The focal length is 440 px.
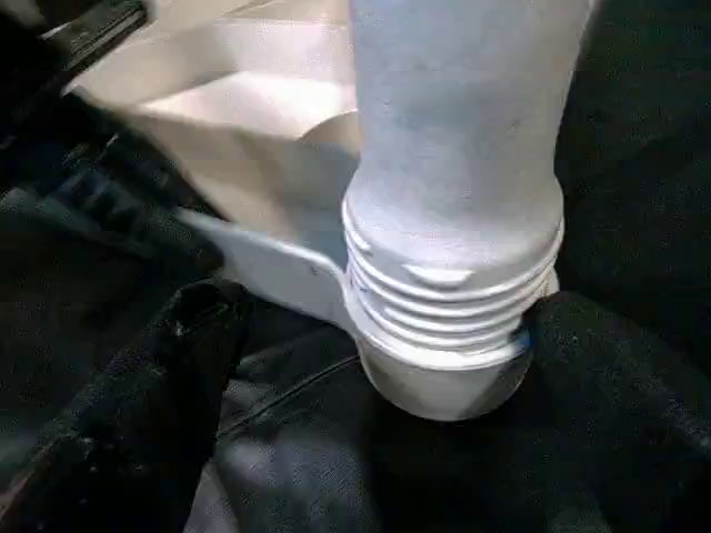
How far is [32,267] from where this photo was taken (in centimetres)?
22.2

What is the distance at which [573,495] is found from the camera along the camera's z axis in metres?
0.127

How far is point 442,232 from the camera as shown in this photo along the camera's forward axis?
79mm

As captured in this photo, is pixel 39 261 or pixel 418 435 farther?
pixel 39 261

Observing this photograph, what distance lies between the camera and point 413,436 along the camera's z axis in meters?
0.144

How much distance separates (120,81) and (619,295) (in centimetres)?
33.1

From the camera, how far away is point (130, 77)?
1.007 ft

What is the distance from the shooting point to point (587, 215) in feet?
0.696

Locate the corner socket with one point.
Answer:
(443, 378)

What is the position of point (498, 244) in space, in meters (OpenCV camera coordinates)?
(0.026, -0.004, 0.080)

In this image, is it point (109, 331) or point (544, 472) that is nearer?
point (544, 472)

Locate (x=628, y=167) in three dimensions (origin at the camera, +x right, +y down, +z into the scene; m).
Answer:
(0.147, -0.055, 0.233)

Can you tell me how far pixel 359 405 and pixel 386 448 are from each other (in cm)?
1.7

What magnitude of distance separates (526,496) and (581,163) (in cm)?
18.0

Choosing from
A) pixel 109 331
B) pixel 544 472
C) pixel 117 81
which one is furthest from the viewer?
pixel 117 81

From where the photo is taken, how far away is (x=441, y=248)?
0.081m

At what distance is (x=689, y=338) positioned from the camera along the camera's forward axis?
0.534 feet

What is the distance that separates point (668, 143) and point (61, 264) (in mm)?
334
